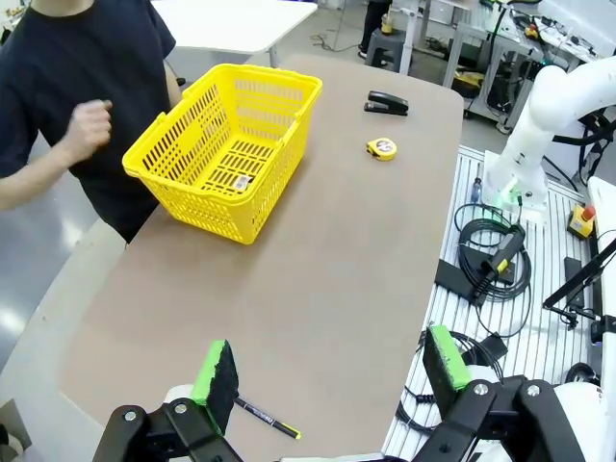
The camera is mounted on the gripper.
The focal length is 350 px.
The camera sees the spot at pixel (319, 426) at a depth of 19.2 inches.
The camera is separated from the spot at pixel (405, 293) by 24.1 inches.
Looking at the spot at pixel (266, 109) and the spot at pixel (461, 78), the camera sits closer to the spot at pixel (266, 109).
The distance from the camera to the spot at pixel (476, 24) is 69.7 inches.
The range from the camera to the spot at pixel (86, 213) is 74.5 inches.
